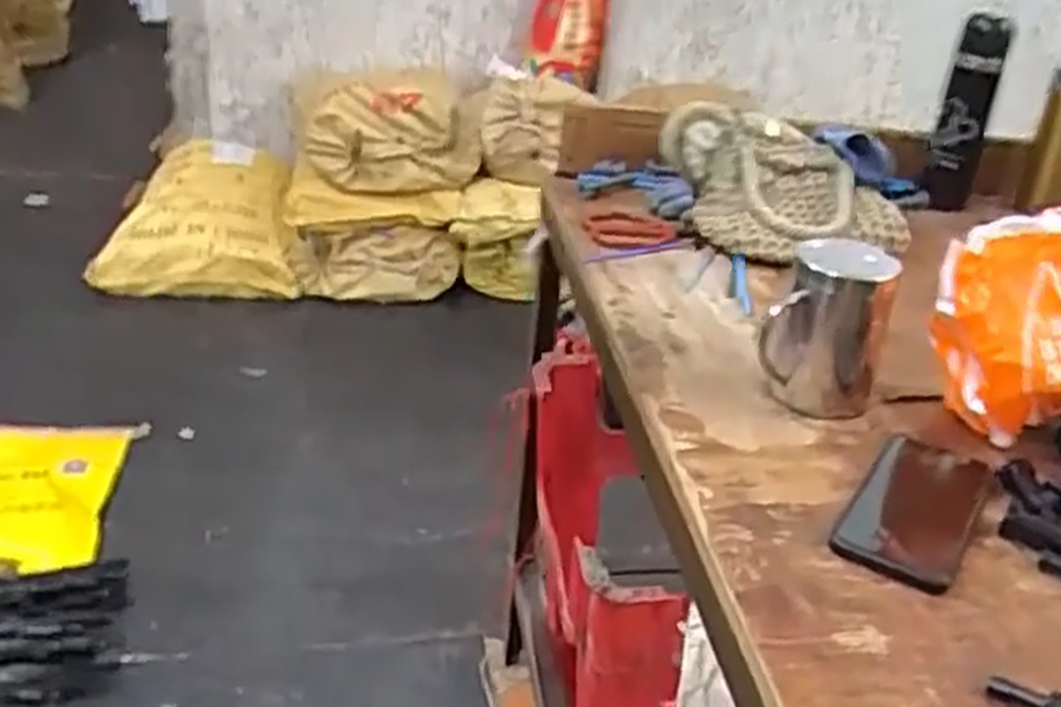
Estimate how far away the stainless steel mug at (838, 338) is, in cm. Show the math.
Endpoints: (850, 238), (803, 415)
Real size ≈ 14.1 cm
Size in pixels = √((850 − 803)² + (415 − 238)²) = 183 px
Focal length ≈ 1020 px
Distance = focal length × real size ÷ size in pixels = 1020 × 14.1 ÷ 183 = 78.6 cm
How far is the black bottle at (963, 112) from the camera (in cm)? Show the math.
Endpoints: (990, 13), (937, 210)
Real size ≈ 24.7 cm
Size in pixels = √((990 − 937)² + (210 − 13)²) = 204 px
Distance = focal length × real size ÷ size in pixels = 1020 × 24.7 ÷ 204 = 123.5 cm
